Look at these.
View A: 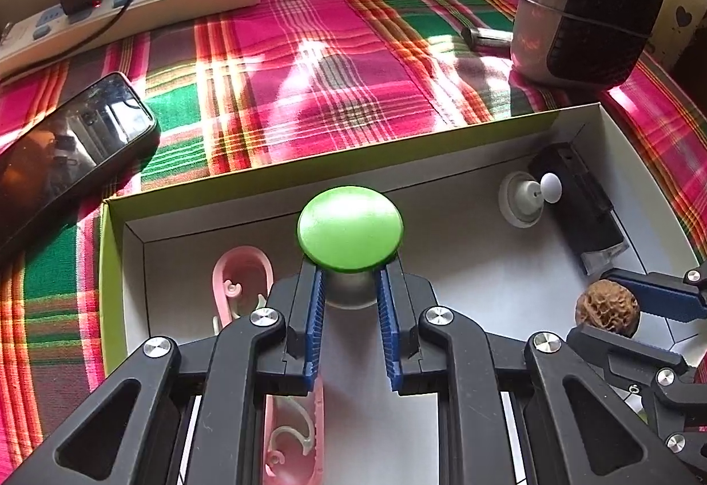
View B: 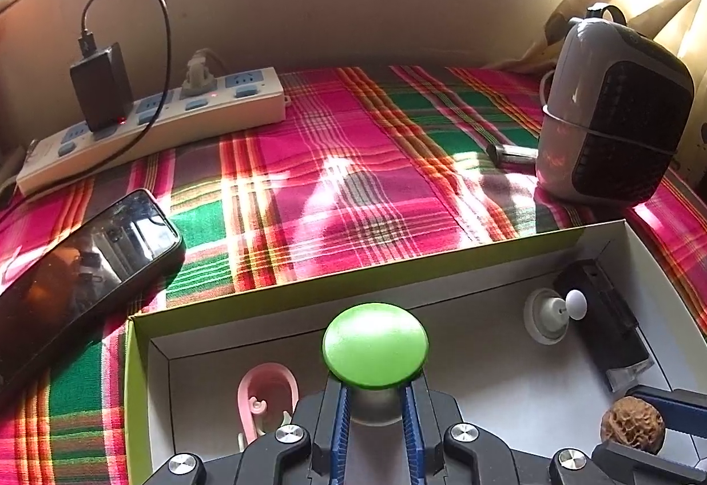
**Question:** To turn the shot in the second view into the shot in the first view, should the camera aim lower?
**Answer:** Yes.

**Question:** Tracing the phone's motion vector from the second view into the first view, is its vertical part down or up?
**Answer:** Up.

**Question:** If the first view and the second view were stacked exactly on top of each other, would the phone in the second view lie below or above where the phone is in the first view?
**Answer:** Below.

